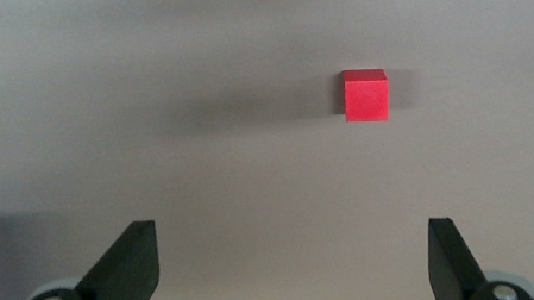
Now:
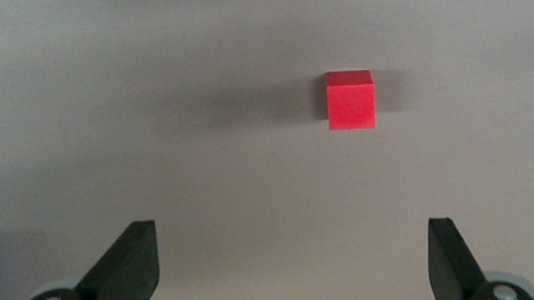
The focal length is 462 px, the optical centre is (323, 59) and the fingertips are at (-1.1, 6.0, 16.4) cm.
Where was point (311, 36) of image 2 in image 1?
[330, 37]
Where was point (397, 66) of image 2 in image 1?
[409, 66]
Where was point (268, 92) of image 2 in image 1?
[288, 88]
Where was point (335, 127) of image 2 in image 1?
[352, 120]
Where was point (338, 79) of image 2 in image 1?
[355, 76]
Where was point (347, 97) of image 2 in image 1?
[364, 91]
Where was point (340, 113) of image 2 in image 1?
[357, 107]
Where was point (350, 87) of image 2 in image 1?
[366, 83]
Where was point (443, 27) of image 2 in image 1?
[451, 32]
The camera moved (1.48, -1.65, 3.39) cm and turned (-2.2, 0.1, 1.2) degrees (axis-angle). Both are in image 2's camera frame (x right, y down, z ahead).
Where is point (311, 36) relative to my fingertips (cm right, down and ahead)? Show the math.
Same point in image 1: (330, 37)
Lens distortion: small
With the camera's turn undone = (330, 37) rotated by (2.2, -0.1, -1.2) degrees = (329, 19)
Disparity in x = 329 - 311 = 18 px
Pixels from centre = 329 - 323 = 6 px
Depth = (focal length * move right - pixels from centre * move ahead) / disparity = (462 * 1.48 - 6 * 3.39) / 18 = (683.76 - 20.34) / 18 = 663.42 / 18 = 36.9 cm
Right of the camera = (x - centre x) * depth / focal length = (311 - 323) * 36.9 / 462 = -1.0 cm
Down from the camera = (y - centre y) * depth / focal length = (36 - 59) * 36.9 / 462 = -1.8 cm
Offset = (right, down, depth) - fingertips = (-1.0, -1.8, 36.9) - (-1.1, 6.0, 16.4) = (0.1, -7.8, 20.5) cm
Would the fingertips close on that exact spot? no
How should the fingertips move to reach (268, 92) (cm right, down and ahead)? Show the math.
Same point in image 1: (288, 88)
Lens distortion: small
With the camera's turn undone = (288, 88) rotated by (2.2, -0.1, -1.2) degrees = (288, 71)
Disparity in y = 71 - 92 = -21 px
Pixels from centre = 71 - 59 = 12 px
Depth = (focal length * move down - pixels from centre * move ahead) / disparity = (462 * (-1.65) - 12 * 3.39) / (-21) = (-762.3 - 40.68) / (-21) = -802.98 / (-21) = 38.2 cm
Right of the camera = (x - centre x) * depth / focal length = (268 - 323) * 38.2 / 462 = -4.5 cm
Down from the camera = (y - centre y) * depth / focal length = (92 - 59) * 38.2 / 462 = 2.7 cm
Offset = (right, down, depth) - fingertips = (-4.5, 2.7, 38.2) - (-1.1, 6.0, 16.4) = (-3.4, -3.3, 21.8) cm
Would the fingertips close on that exact spot? no
